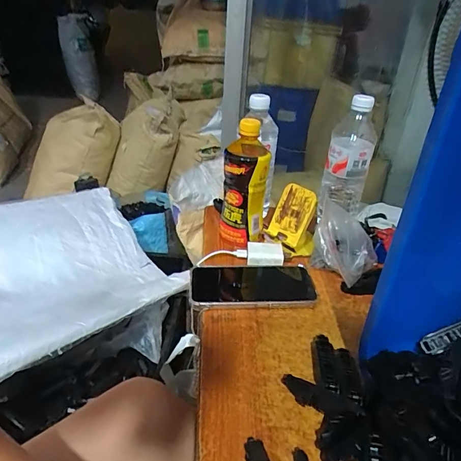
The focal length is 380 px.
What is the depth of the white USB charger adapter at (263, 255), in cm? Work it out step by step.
Endpoints: (246, 253), (283, 254)
Real size ≈ 5.6 cm
Size in the image = sqrt((283 - 246)^2 + (254 - 253)^2) = 37 px
Depth = focal length * real size / size in the image = 380 * 5.6 / 37 = 57.5 cm
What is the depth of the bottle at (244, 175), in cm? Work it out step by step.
Endpoints: (250, 117), (241, 248)
Real size ≈ 20.4 cm
Size in the image = sqrt((250 - 241)^2 + (248 - 117)^2) = 131 px
Depth = focal length * real size / size in the image = 380 * 20.4 / 131 = 59.2 cm
